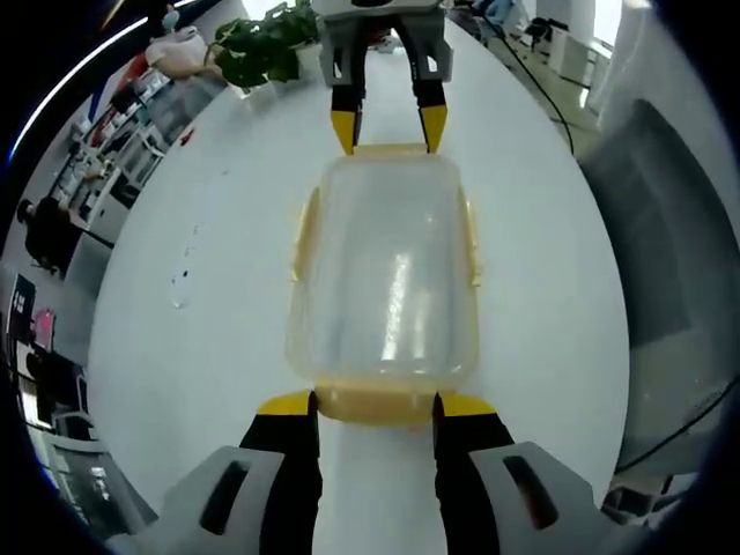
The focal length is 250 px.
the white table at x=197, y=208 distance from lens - 36 centimetres.
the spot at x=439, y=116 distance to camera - 15 centimetres.
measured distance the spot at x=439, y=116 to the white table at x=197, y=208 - 44 centimetres.
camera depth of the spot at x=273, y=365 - 22 centimetres.
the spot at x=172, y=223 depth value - 37 centimetres.
